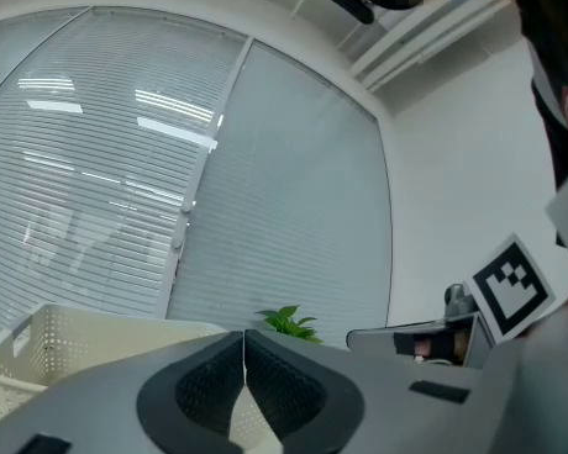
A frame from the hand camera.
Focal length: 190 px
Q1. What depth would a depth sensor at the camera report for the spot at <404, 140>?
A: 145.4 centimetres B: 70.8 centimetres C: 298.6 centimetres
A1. A

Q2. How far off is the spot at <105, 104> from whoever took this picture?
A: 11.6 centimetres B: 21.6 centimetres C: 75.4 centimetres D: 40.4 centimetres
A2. D

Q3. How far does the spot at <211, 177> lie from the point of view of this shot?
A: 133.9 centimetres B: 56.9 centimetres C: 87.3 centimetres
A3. B

